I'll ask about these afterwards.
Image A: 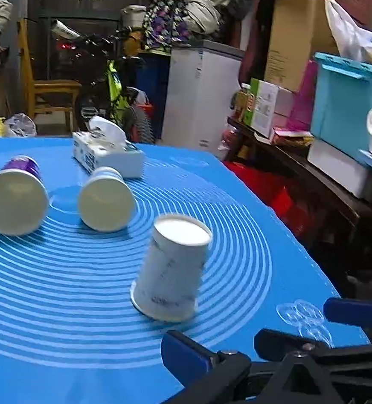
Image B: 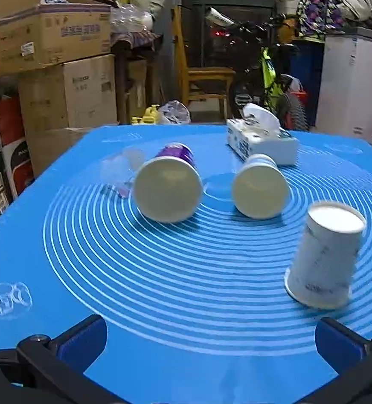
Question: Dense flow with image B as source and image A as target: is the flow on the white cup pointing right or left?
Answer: left

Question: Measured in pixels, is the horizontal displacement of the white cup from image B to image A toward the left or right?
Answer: left

